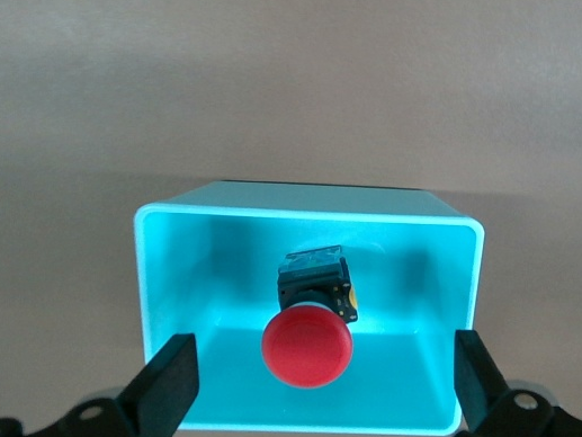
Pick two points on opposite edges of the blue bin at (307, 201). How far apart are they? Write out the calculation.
Actual span ≈ 14.1 cm
Opposite edges: (141, 303), (472, 312)
Apparent span = √((472 − 141)² + (312 − 303)²) = 331 px
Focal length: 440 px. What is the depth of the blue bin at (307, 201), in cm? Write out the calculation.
Distance from the camera = focal length × actual span / apparent span = 440 × 14.1 / 331 = 18.7 cm
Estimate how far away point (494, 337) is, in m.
0.271
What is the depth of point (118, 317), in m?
0.263
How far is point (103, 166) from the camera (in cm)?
24.2
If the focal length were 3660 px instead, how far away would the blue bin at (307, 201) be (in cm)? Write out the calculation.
Distance from the camera = focal length × actual span / apparent span = 3660 × 14.1 / 331 = 155.9 cm
